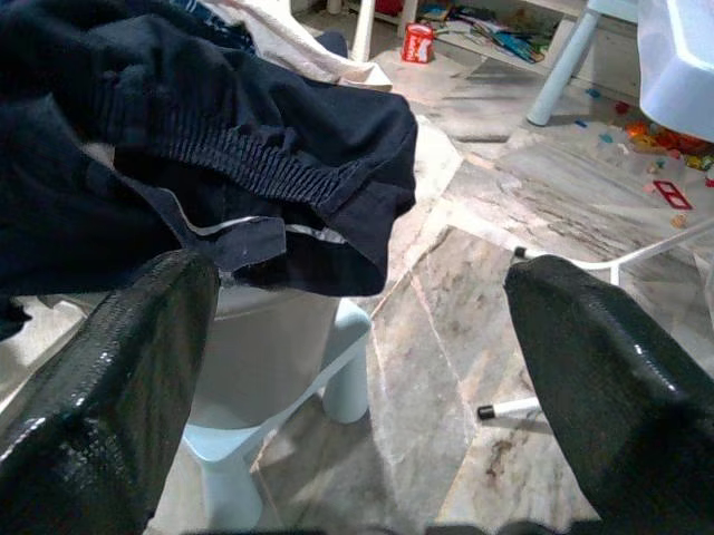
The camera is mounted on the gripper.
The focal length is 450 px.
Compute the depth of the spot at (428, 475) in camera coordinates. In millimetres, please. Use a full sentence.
The camera sees the spot at (428, 475) at a depth of 802 millimeters.
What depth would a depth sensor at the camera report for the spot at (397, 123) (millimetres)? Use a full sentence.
Along the camera's viewing axis, the spot at (397, 123) is 294 millimeters out.
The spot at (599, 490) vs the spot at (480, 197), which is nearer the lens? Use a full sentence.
The spot at (599, 490) and the spot at (480, 197) differ in depth, and the closer of them is the spot at (599, 490).
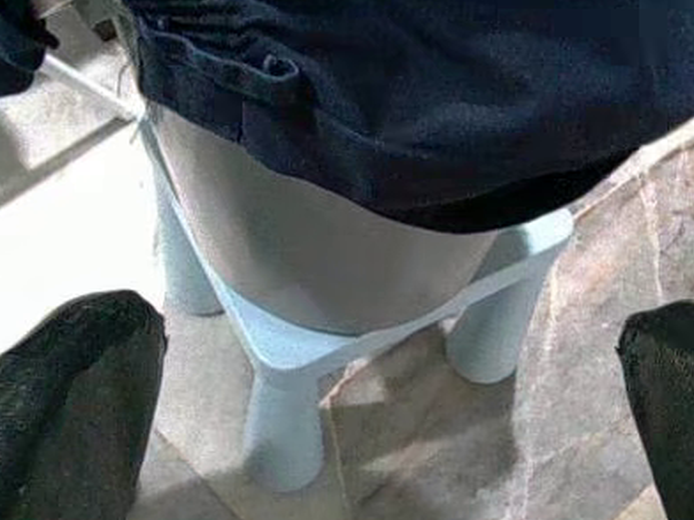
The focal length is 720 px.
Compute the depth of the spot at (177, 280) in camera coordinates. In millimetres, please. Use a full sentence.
The camera sees the spot at (177, 280) at a depth of 762 millimeters.
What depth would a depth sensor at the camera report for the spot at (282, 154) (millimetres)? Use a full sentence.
Along the camera's viewing axis, the spot at (282, 154) is 236 millimeters out.
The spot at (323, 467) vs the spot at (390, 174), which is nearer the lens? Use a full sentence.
The spot at (323, 467) and the spot at (390, 174) differ in depth, and the closer of them is the spot at (390, 174).
